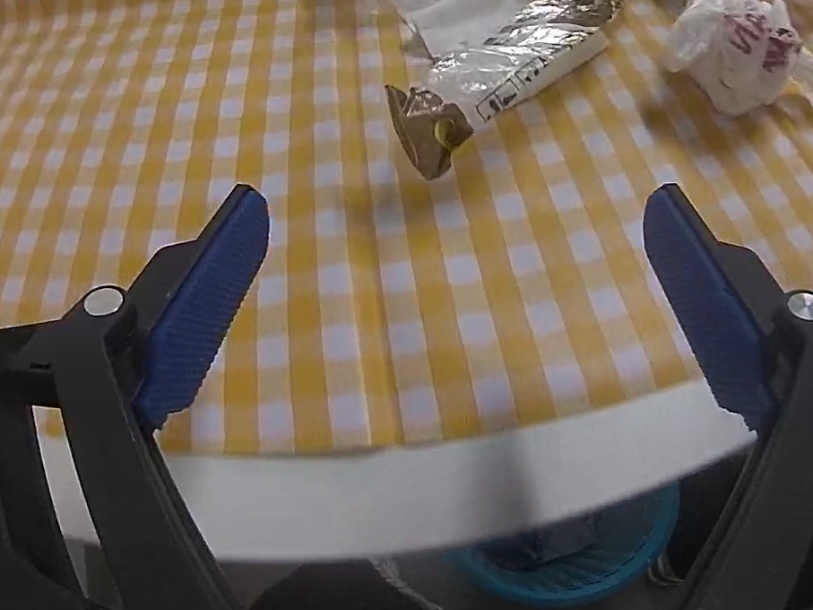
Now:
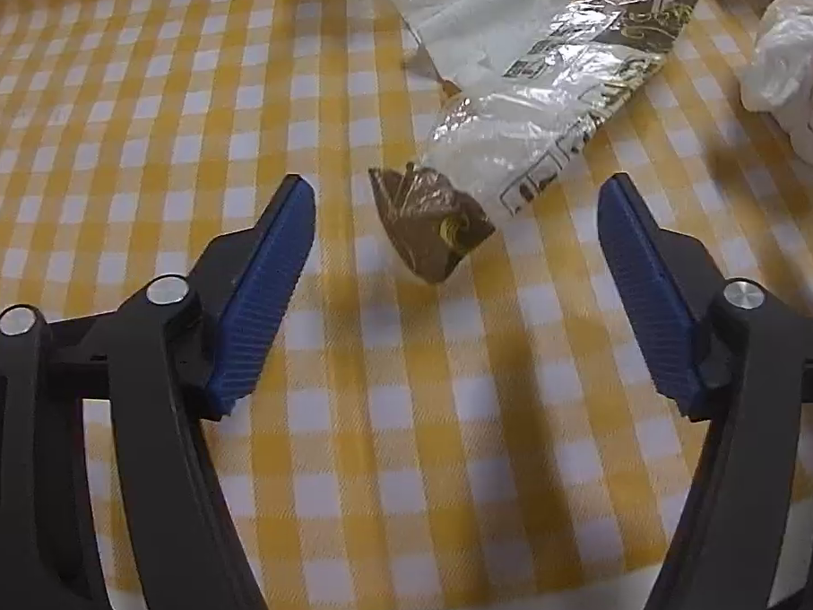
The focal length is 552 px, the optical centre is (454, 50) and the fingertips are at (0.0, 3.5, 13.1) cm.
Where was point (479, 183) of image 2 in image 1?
[461, 98]
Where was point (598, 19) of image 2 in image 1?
[551, 10]
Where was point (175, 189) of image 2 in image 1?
[222, 137]
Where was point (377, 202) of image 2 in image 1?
[391, 113]
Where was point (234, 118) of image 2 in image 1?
[269, 86]
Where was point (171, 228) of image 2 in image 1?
[219, 161]
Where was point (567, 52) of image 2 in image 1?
[526, 30]
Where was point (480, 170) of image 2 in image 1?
[462, 93]
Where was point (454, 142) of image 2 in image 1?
[443, 77]
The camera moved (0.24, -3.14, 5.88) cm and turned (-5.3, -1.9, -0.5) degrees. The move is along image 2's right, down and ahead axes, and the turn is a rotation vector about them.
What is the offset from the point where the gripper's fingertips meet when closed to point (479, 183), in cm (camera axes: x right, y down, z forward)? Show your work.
Match in image 1: (461, 98)
Lens distortion: small
Corrected for the turn = (461, 98) rotated by (5.3, 1.9, 0.5) degrees = (479, 47)
Parallax in y = 47 - 183 = -136 px
Pixels from centre = 47 - 50 = -3 px
Depth = (focal length × move down - pixels from centre × move ahead) / parallax = (552 × (-3.14) - (-3) × 5.88) / (-136) = (-1733.28 - (-17.64)) / (-136) = -1715.64 / (-136) = 12.6 cm
Right of the camera = (x - centre x) × depth / focal length = (479 - 454) × 12.6 / 552 = 0.6 cm
Down from the camera = (y - centre y) × depth / focal length = (183 - 50) × 12.6 / 552 = 3.0 cm
From the fingertips = (right, down, depth) - fingertips = (0.6, 3.0, 12.6) - (0.0, 3.5, 13.1) = (0.6, -0.5, -0.5) cm
Between the fingers? yes
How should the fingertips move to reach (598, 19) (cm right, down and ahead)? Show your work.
Match in image 1: (551, 10)
Lens distortion: small
Corrected for the turn = (551, 10) rotated by (5.3, 1.9, 0.5) degrees = (572, -41)
Parallax in y = -41 - 19 = -60 px
Pixels from centre = -41 - 50 = -91 px
Depth = (focal length × move down - pixels from centre × move ahead) / parallax = (552 × (-3.14) - (-91) × 5.88) / (-60) = (-1733.28 - (-535.08)) / (-60) = -1198.2 / (-60) = 20.0 cm
Right of the camera = (x - centre x) × depth / focal length = (598 - 454) × 20.0 / 552 = 5.2 cm
Down from the camera = (y - centre y) × depth / focal length = (19 - 50) × 20.0 / 552 = -1.1 cm
From the fingertips = (right, down, depth) - fingertips = (5.2, -1.1, 20.0) - (0.0, 3.5, 13.1) = (5.2, -4.6, 6.9) cm
Between the fingers? no
